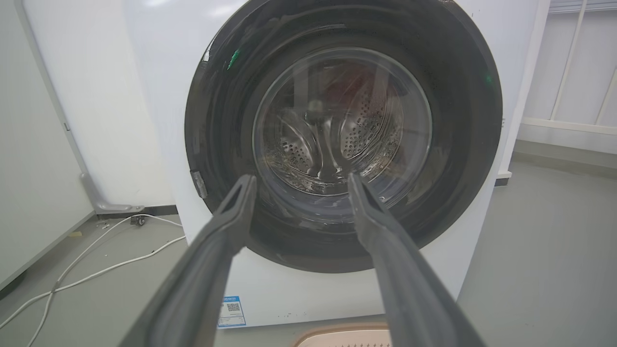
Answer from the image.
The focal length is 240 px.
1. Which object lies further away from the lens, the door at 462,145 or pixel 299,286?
pixel 299,286
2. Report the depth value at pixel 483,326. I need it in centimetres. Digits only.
56.6
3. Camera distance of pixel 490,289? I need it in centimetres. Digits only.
66.3
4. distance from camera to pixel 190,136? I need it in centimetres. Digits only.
34.9
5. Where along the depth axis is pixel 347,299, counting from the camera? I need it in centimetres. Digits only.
56.0
